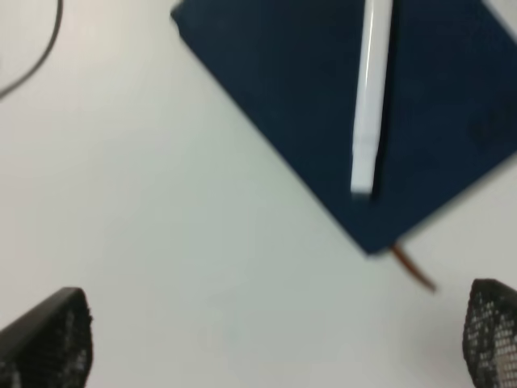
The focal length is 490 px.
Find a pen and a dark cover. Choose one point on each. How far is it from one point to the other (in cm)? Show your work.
Pen: at (370, 105), depth ≈ 30.3 cm
Dark cover: at (324, 105), depth ≈ 31.8 cm
Difference in the image plane ≈ 2.6 cm
Depth difference = 31.8 - 30.3 = 1.5 cm
Total distance = sqrt(difference in the image plane^2 + depth difference^2) = sqrt(2.6^2 + 1.5^2) = 3.0 cm
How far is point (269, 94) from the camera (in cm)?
32.1
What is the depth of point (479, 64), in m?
0.305
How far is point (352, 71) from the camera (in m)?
0.313
